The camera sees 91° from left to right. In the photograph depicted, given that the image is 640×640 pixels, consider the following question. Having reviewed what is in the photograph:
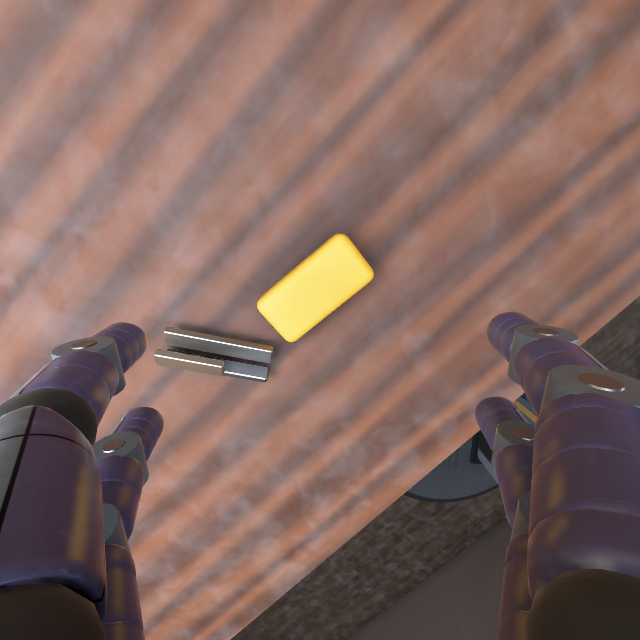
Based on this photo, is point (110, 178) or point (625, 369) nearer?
point (110, 178)

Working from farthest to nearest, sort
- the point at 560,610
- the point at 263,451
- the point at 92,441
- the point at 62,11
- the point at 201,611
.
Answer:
the point at 201,611 > the point at 263,451 > the point at 62,11 > the point at 92,441 > the point at 560,610

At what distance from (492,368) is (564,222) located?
0.152 metres

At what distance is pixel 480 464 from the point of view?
0.999 meters

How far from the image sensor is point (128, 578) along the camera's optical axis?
8.3 cm

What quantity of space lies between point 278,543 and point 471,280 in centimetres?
37.3

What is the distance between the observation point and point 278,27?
236 millimetres

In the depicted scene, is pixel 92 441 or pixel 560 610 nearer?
pixel 560 610

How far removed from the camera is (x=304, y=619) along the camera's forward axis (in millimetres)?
1533

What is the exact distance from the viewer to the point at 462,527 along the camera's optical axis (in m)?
1.414

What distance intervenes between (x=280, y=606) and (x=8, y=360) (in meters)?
1.806

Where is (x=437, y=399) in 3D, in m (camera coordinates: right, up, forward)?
(0.125, -0.085, 0.331)

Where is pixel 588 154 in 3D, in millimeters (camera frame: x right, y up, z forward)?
(233, 144, 270)

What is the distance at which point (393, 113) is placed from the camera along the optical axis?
25.5 centimetres

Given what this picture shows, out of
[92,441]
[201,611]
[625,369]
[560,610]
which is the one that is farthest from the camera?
[625,369]

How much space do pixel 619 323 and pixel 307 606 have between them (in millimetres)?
1848

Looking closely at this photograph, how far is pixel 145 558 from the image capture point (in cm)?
37.3

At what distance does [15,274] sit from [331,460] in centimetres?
35.2

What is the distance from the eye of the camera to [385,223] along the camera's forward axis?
279 mm

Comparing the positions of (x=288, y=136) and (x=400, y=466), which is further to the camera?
(x=400, y=466)

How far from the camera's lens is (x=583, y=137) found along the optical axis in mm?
266

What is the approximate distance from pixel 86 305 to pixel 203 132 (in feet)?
0.614

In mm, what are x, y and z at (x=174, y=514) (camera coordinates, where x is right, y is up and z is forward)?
(-167, -223, 357)
